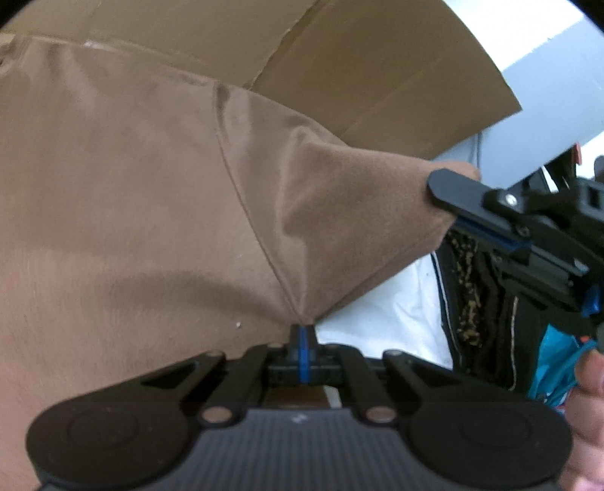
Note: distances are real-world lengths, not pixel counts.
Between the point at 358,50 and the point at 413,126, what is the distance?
11.3 cm

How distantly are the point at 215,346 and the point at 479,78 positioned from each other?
32.3 cm

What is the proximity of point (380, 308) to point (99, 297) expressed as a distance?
18.8cm

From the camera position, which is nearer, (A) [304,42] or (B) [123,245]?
(B) [123,245]

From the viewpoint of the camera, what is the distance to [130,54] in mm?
147

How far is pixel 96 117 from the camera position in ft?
0.39

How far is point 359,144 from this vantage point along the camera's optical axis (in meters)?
0.30

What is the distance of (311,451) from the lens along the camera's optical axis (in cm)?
4.5

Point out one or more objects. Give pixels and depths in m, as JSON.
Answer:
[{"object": "brown shirt", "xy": [151, 208], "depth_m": 0.126}, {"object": "dark patterned garment", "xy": [476, 286], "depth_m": 0.242}]

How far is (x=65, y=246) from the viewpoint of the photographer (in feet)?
0.30

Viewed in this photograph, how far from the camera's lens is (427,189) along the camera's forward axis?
11.7 centimetres

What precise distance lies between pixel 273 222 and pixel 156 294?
0.273 ft

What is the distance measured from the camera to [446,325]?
0.26 metres

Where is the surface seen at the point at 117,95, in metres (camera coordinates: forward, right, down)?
(0.132, -0.123, -0.113)

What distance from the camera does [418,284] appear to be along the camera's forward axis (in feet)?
0.79

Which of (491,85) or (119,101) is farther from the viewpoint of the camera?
(491,85)

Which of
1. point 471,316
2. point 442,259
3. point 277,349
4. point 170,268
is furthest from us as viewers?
point 442,259

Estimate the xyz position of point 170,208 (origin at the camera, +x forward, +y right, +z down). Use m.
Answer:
(0.133, -0.068, -0.029)
